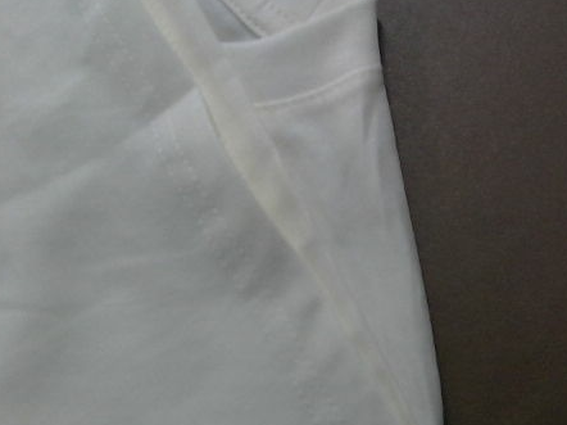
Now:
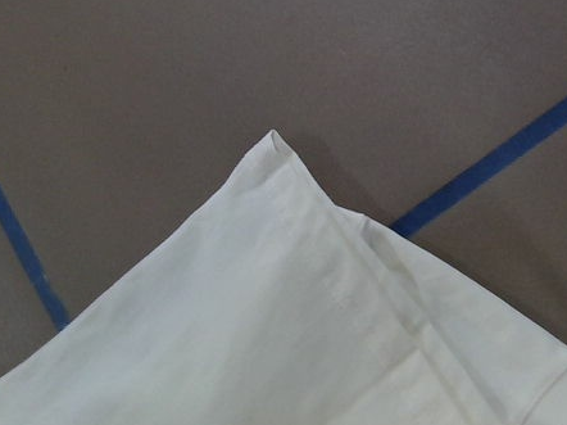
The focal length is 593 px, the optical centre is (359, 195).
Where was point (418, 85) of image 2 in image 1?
out of view
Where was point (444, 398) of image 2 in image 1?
out of view
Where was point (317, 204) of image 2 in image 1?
out of view
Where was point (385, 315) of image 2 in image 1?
out of view
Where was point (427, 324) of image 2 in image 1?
out of view
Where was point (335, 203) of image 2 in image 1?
out of view
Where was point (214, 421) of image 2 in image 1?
out of view
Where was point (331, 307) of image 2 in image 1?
out of view
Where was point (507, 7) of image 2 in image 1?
out of view
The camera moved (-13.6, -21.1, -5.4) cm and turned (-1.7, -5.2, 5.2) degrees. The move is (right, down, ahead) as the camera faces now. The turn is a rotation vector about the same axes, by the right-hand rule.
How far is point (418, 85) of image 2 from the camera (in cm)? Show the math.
Match in image 1: out of view, so can't triangulate
Depth by eye ≈ 28.8 cm
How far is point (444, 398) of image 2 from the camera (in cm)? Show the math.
Match in image 1: out of view, so can't triangulate
Depth by eye ≈ 26.3 cm
